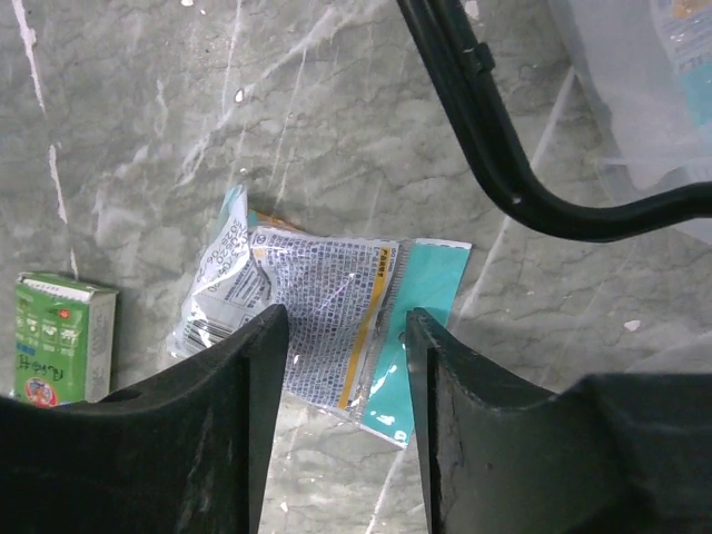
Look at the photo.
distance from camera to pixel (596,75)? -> 0.123 meters.
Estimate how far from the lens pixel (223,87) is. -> 0.149 meters.
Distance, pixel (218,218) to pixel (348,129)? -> 0.057 meters.
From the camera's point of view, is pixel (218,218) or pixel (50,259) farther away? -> Pixel (50,259).
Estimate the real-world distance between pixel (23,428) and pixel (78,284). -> 0.149 meters.
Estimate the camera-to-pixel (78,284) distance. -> 0.167 meters.
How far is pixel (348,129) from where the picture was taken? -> 0.143 meters.
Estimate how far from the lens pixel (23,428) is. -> 0.040 meters.
